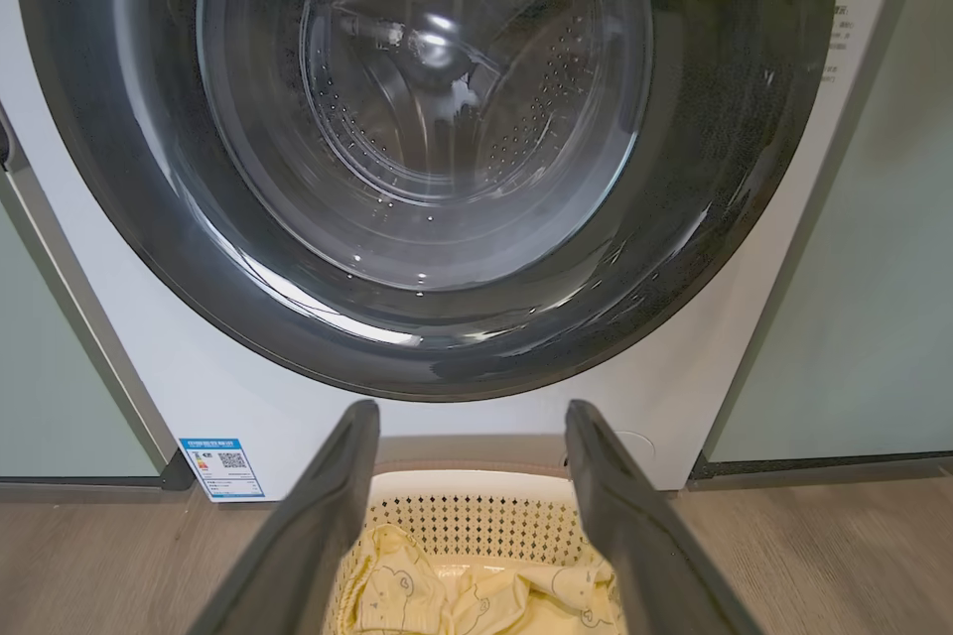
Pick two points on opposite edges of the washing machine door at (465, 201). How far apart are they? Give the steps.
Real span ≈ 46.5 cm
Edge pixels: (97, 201), (769, 201)
Span in pixels = 769 − 97 = 672 px
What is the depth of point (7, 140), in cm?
34.0
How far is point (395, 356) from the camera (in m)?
0.422
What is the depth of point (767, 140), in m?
0.308
